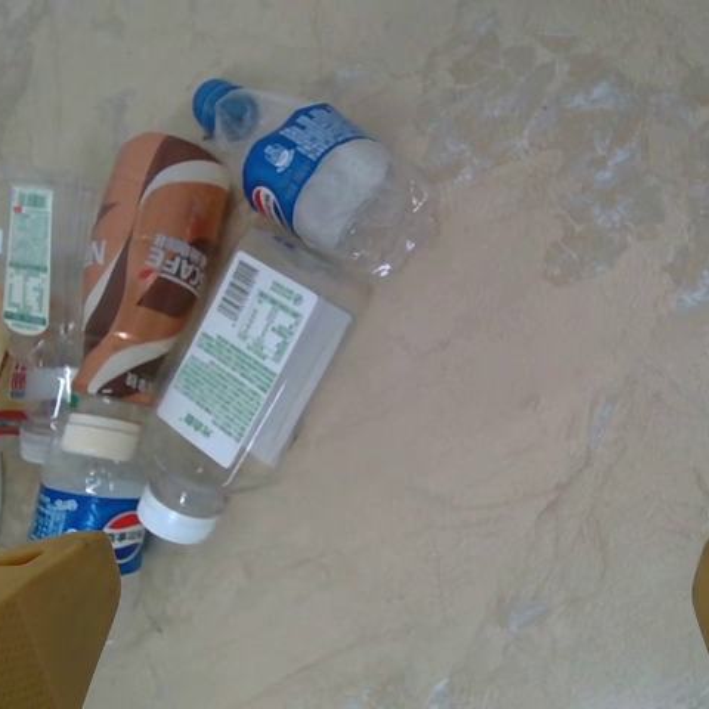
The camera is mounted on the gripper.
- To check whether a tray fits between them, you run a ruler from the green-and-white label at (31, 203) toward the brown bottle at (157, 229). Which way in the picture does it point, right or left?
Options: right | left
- right
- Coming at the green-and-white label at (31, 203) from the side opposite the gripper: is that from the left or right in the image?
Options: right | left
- left
